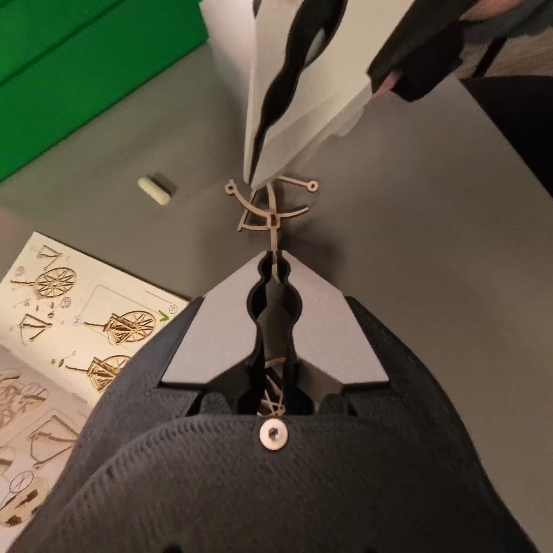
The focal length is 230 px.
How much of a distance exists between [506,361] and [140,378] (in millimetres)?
169

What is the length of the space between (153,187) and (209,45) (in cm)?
15.4

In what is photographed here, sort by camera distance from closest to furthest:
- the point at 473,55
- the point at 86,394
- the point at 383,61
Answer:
the point at 383,61 → the point at 86,394 → the point at 473,55

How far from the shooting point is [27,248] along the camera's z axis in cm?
19.7

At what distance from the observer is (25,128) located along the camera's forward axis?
0.646 feet

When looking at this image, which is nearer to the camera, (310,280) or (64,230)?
(310,280)

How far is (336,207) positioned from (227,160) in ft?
0.310

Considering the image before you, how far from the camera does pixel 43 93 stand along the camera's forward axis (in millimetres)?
185

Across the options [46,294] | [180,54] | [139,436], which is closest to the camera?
[139,436]

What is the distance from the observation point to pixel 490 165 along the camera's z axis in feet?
0.479

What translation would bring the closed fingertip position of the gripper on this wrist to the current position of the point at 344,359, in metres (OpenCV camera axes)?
(0.021, 0.040, -0.082)

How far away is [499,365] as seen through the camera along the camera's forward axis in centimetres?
12.1

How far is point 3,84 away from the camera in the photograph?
0.557 ft

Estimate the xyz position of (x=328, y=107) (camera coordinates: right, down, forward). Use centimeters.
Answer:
(2.1, -6.7, 9.2)

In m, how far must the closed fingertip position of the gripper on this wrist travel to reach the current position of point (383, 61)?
0.100

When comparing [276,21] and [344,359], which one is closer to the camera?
[344,359]

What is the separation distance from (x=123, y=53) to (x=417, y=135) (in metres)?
0.241

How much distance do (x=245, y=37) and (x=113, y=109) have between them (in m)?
0.139

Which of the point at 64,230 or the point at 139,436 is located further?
the point at 64,230

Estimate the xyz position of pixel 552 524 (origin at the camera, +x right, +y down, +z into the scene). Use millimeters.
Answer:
(124, 111, 104)

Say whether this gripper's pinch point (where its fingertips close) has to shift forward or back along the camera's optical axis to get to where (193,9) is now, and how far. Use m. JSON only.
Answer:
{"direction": "forward", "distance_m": 0.040}

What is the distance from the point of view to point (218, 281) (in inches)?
6.31

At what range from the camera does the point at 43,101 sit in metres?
0.189

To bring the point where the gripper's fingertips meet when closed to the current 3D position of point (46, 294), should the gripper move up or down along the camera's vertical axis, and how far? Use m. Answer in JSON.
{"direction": "down", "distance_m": 0.029}

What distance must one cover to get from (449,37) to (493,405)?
6.65 inches

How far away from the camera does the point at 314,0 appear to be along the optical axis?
9.0 cm

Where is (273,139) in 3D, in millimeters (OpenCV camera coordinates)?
(-1, -61, 103)
